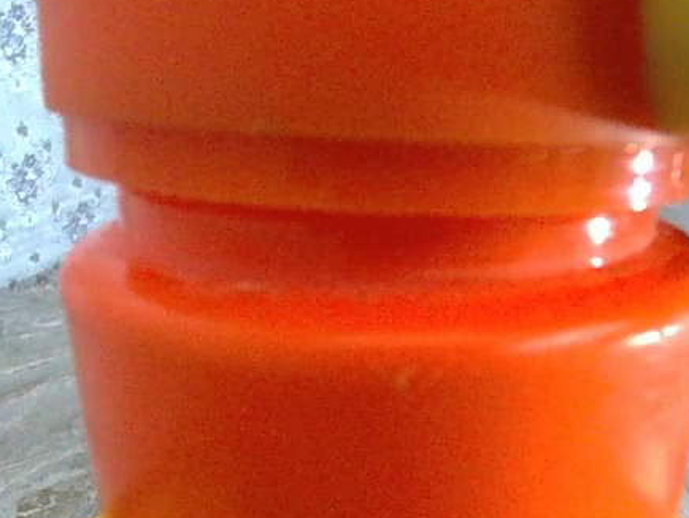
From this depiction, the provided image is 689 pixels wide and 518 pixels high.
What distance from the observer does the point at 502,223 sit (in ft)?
0.16

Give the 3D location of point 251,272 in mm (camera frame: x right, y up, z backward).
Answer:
(-7, -1, -50)

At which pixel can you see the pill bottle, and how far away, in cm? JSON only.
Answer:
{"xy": [383, 469], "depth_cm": 4.6}

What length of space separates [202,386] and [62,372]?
1.720ft

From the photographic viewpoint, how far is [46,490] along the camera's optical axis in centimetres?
41.1

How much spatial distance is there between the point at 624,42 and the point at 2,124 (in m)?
0.62

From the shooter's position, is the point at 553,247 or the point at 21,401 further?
the point at 21,401

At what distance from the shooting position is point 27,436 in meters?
0.45

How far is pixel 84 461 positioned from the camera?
43.7 centimetres

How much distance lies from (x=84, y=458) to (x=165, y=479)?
440mm

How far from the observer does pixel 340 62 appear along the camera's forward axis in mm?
43

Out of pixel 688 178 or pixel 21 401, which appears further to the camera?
pixel 21 401

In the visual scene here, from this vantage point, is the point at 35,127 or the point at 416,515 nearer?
the point at 416,515

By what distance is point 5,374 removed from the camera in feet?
1.65

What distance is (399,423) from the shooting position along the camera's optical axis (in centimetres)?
4.5

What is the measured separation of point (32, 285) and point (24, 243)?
0.04 m

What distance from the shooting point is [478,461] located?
4.6 centimetres

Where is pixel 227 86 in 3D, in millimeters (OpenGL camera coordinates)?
(-8, 12, -45)
